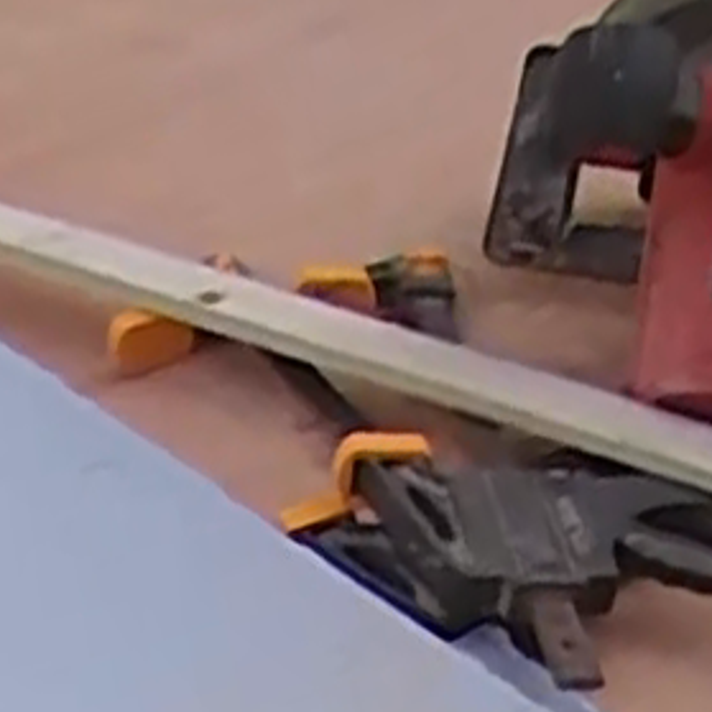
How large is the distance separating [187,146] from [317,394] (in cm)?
25.7

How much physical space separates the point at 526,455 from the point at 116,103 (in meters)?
0.389

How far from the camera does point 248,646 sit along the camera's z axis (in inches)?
31.75

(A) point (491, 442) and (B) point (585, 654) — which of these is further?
(A) point (491, 442)

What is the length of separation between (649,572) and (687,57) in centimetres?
22.9

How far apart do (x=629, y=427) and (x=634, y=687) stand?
119 mm

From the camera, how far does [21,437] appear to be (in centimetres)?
77.8

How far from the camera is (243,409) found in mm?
817

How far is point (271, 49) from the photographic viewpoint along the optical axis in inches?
40.31

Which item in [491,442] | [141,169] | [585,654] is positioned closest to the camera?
[585,654]

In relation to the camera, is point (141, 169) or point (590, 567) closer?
point (590, 567)

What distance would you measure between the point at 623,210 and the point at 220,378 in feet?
0.751

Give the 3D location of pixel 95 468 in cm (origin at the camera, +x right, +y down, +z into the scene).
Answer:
(-12.0, 5.2, 78.0)

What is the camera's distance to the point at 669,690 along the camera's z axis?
0.675 metres

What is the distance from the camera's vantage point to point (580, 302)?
869 mm

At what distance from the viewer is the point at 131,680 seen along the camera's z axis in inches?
31.89

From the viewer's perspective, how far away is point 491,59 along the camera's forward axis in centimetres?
103.9

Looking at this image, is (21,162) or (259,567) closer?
(259,567)

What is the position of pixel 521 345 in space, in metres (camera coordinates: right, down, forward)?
(0.083, -0.005, 0.849)

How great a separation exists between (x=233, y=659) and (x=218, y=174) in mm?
290

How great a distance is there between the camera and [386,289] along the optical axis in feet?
2.763

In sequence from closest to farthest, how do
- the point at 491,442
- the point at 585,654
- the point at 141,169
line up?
the point at 585,654 < the point at 491,442 < the point at 141,169

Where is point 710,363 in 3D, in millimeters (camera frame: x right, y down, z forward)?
(155, 4, 743)
